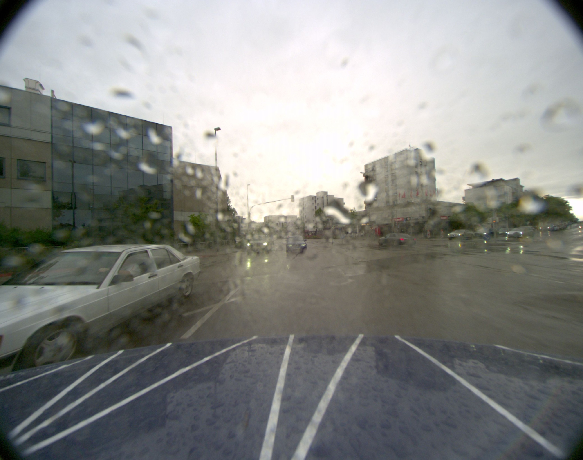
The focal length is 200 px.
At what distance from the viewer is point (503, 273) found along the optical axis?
8095 mm

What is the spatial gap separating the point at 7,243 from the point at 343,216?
67.4 metres

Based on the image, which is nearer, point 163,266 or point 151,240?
point 163,266

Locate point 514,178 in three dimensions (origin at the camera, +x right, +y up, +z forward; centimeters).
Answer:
(7585, 1833, 7006)

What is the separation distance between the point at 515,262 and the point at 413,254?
26.9 feet

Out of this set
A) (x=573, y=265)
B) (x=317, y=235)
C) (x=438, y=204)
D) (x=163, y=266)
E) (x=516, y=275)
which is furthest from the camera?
(x=317, y=235)

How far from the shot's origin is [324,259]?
12777 millimetres

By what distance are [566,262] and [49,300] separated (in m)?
19.9

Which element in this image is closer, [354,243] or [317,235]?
[354,243]

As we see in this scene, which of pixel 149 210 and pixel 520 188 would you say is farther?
pixel 520 188

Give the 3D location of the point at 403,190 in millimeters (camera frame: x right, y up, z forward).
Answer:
(30558, 11470, 56657)

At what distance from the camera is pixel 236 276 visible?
8.12m

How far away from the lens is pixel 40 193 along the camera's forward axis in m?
19.1

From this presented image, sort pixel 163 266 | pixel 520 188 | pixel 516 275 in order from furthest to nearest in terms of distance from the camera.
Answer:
1. pixel 520 188
2. pixel 516 275
3. pixel 163 266

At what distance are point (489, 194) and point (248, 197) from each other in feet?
265

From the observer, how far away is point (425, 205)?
145 feet

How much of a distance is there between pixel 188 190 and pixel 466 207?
186 feet

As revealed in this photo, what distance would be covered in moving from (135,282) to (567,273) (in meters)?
14.7

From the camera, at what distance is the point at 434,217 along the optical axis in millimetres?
44846

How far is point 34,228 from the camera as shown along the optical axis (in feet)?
61.8

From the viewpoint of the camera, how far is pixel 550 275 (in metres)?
7.91

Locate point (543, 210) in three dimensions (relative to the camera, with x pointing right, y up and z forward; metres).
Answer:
(71.44, 6.15, 58.25)

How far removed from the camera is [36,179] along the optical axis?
1906 centimetres
